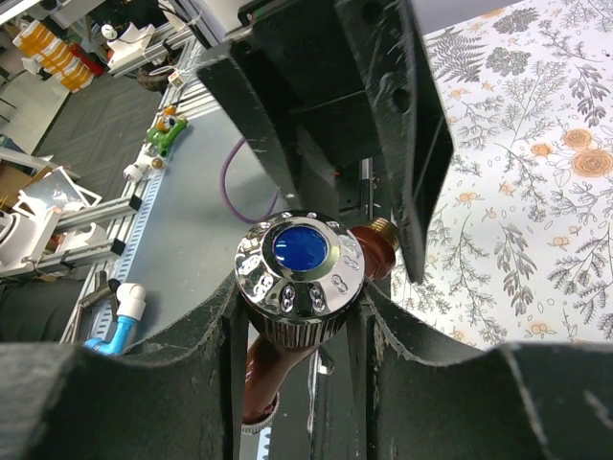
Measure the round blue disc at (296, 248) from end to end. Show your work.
True span ≈ 1.7 cm
Edges: (274, 248), (327, 248)
Span in the image = 327 - 274 = 53 px
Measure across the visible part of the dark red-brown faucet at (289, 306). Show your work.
True span ≈ 3.7 cm
Edges: (234, 263), (329, 337)
Span in the image = √((329 - 234)² + (337 - 263)²) = 120 px
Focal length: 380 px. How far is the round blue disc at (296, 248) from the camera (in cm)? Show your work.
Distance from the camera = focal length × true span / span in the image = 380 × 1.7 / 53 = 12.2 cm
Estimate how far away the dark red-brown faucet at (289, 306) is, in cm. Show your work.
Distance from the camera = focal length × true span / span in the image = 380 × 3.7 / 120 = 11.7 cm
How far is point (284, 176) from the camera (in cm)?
17.4
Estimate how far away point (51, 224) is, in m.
0.869
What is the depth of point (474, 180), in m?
0.478
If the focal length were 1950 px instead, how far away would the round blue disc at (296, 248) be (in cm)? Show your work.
Distance from the camera = focal length × true span / span in the image = 1950 × 1.7 / 53 = 62.5 cm
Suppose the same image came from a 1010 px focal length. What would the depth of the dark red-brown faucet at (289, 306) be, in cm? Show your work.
Distance from the camera = focal length × true span / span in the image = 1010 × 3.7 / 120 = 31.1 cm
